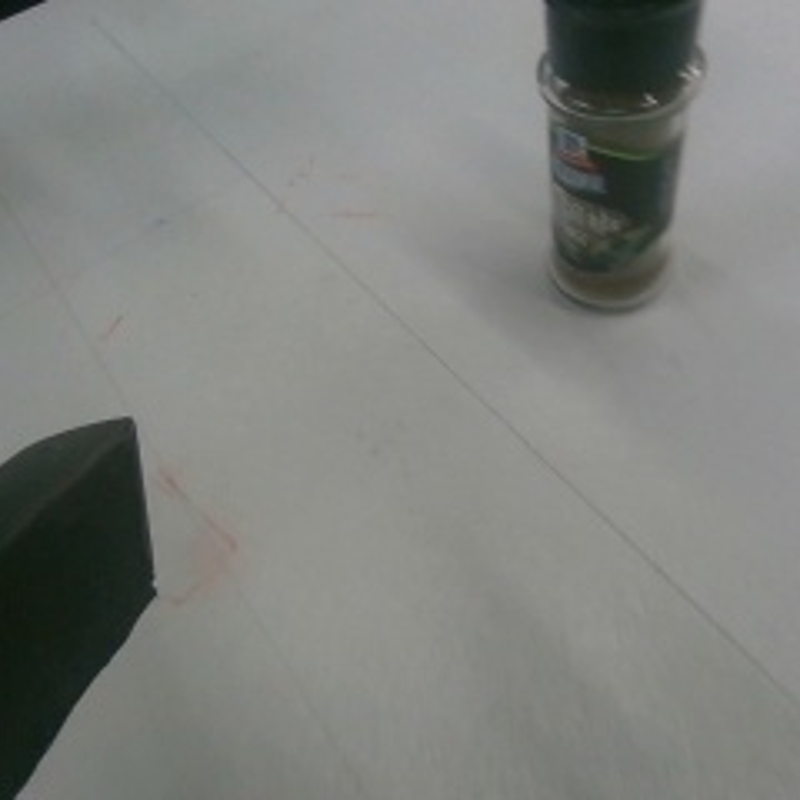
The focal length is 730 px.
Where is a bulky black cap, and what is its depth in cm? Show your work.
Position in the image: (618, 41)
Opposite edges: (548, 46), (695, 46)
Size in pixels = 695 - 548 = 147 px
Real size: about 3.5 cm
Depth = focal length * real size / size in pixels = 730 * 3.5 / 147 = 17.4 cm
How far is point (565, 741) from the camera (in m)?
0.172
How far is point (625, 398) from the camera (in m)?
0.222
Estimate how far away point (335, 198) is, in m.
0.296
